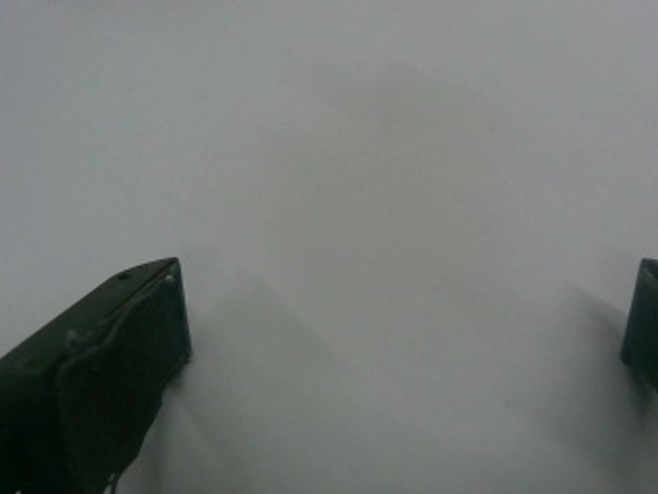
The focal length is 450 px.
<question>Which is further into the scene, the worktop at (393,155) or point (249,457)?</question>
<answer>The worktop at (393,155).</answer>
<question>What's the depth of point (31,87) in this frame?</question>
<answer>About 155 mm.</answer>
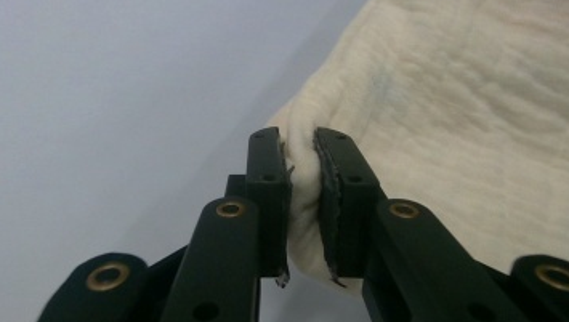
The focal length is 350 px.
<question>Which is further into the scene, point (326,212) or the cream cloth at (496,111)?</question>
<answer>The cream cloth at (496,111).</answer>
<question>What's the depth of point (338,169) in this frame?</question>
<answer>About 87 mm.</answer>
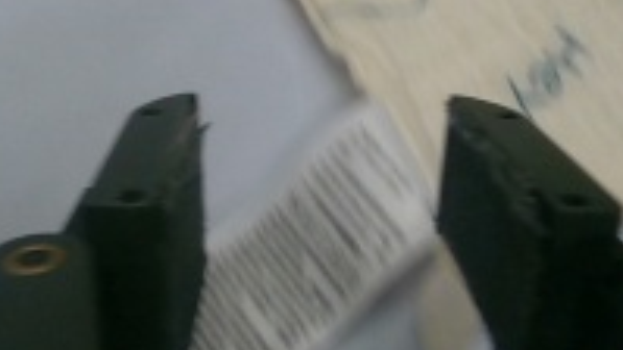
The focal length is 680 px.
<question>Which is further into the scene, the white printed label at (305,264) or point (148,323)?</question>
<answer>The white printed label at (305,264).</answer>
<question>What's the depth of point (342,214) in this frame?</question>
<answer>About 137 mm.</answer>
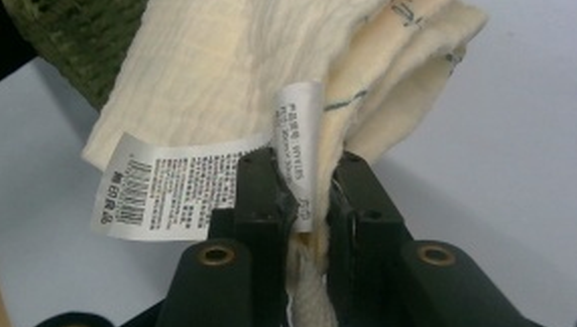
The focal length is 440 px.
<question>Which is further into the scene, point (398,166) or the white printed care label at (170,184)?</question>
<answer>Point (398,166).</answer>
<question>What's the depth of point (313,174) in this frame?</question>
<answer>About 93 mm.</answer>
